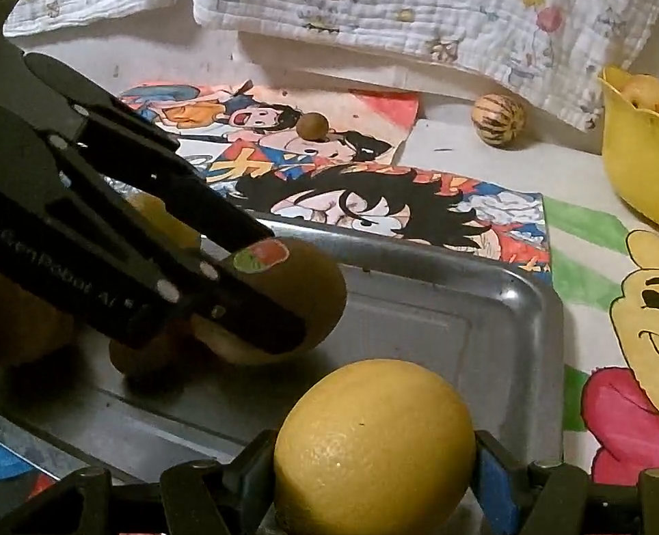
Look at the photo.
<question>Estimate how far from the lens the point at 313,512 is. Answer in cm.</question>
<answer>10.7 cm</answer>
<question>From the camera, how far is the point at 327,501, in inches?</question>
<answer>4.2 in</answer>
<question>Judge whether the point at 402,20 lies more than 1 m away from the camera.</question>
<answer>no</answer>
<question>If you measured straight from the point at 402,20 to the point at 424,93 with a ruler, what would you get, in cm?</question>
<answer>8.8 cm</answer>
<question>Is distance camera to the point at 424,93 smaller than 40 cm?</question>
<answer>no</answer>
